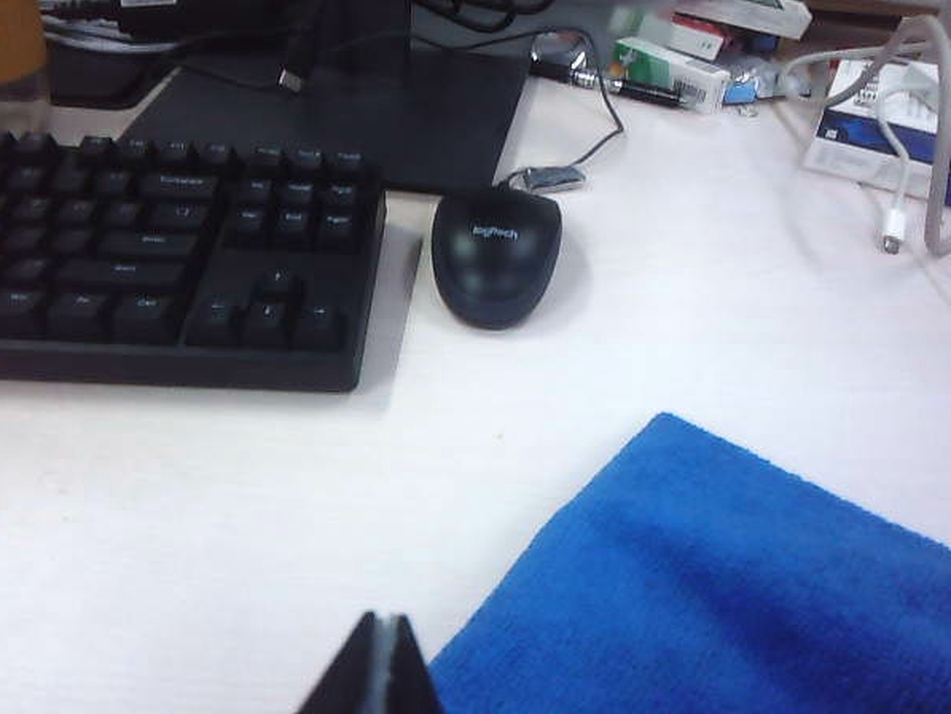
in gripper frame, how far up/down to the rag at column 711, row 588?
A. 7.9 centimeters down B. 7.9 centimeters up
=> A
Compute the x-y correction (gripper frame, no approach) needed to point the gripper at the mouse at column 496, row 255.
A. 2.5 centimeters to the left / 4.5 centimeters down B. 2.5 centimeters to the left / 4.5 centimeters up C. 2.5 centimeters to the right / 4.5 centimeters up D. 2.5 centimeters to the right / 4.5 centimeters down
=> D
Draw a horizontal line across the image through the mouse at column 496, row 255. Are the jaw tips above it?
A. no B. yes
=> A
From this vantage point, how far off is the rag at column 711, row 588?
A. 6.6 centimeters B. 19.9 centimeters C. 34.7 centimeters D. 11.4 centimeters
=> B
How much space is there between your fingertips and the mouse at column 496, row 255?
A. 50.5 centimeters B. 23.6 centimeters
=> B
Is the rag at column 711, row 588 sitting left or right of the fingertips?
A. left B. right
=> B
